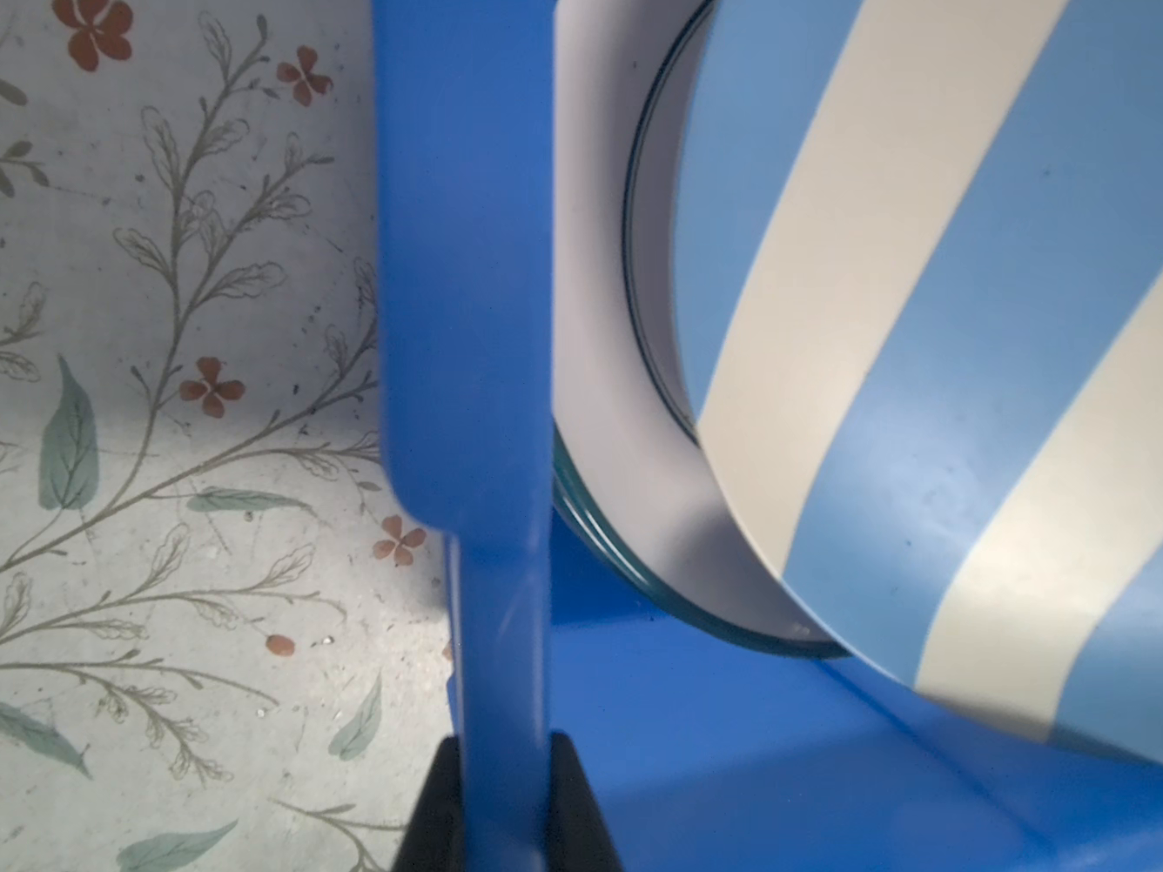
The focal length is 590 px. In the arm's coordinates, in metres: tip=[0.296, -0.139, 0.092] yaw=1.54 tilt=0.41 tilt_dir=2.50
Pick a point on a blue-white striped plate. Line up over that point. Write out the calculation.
Blue-white striped plate: pixel (1008, 199)
Where the gripper would land: (496, 773)
Gap right in the picture ~ 0.083 m
Gap up in the picture ~ 0.086 m
Picture right, in the arm's axes = (cos(yaw), sin(yaw)) = (cos(1.54), sin(1.54)) = (0.031, 1.000)
Picture up, in the arm's axes = (-sin(yaw), cos(yaw)) = (-1.000, 0.031)
Move = gap right * picture right + gap up * picture up = 0.083 * (0.031, 1.000) + 0.086 * (-1.000, 0.031) = (-0.083, 0.086) m
Goal = tip + move = (0.296, -0.139) + (-0.083, 0.086) = (0.213, -0.053) m
Distance to move = sqrt((-0.083)**2 + 0.086**2) = 0.120 m
Lined up already (within 0.02 m)? 0.120 >= 0.02, so no
